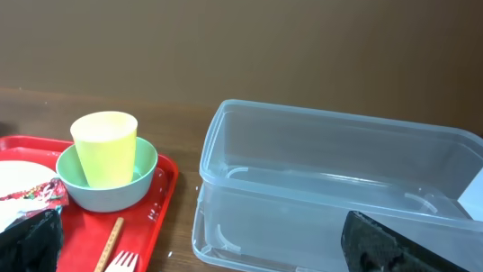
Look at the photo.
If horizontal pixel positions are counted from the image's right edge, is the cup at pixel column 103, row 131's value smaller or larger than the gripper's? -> larger
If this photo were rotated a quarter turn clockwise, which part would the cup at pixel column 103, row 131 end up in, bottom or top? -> top
